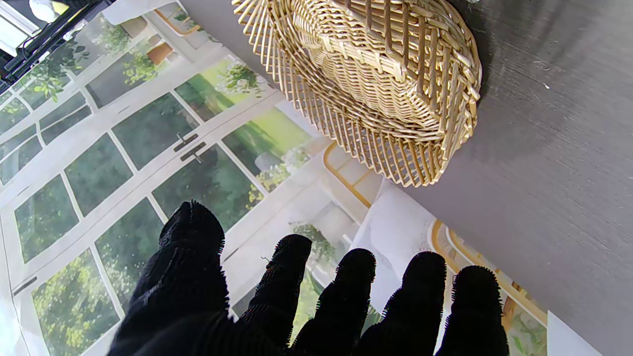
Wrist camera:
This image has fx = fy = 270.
The distance from the camera to the spot at pixel (17, 340) is 53.4 cm.
Of the pair the spot at pixel (50, 282) and the spot at pixel (506, 64), the one farther out is the spot at pixel (50, 282).
Between the spot at pixel (214, 54) and the spot at pixel (53, 204), the nearer to the camera turns out to be the spot at pixel (53, 204).
The camera sees the spot at pixel (72, 133) at a depth of 75.3 cm.
In this image, the depth of the spot at pixel (98, 223) is roughly 62.8 cm.
